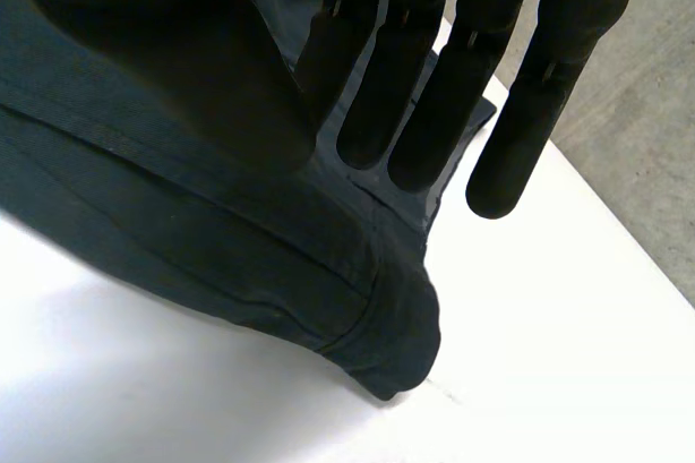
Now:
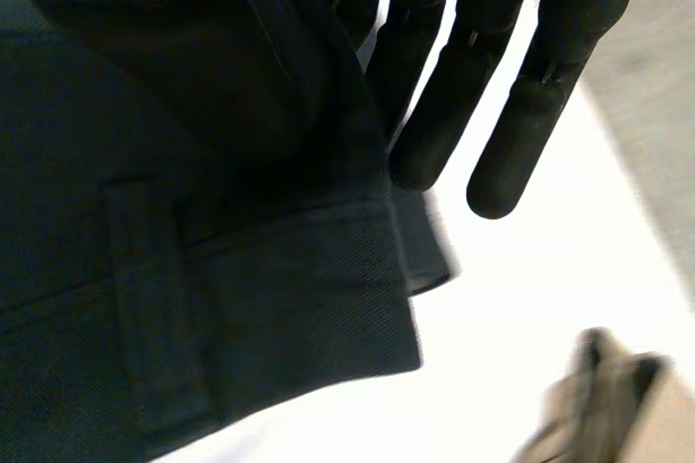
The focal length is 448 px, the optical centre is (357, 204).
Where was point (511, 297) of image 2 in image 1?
out of view
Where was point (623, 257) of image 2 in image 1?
out of view
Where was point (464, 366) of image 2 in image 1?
out of view
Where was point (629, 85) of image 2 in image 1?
out of view
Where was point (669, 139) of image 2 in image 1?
out of view
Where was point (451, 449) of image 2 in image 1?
out of view
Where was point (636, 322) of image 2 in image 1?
out of view
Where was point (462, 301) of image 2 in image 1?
out of view
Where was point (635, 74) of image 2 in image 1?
out of view
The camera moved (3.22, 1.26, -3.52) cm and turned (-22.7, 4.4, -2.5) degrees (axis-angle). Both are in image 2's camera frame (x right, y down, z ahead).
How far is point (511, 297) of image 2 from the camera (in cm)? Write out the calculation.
Match in image 1: out of view, so can't triangulate
Estimated depth ~ 33.6 cm
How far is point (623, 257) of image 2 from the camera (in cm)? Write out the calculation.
Match in image 1: out of view, so can't triangulate
Estimated depth ~ 51.7 cm
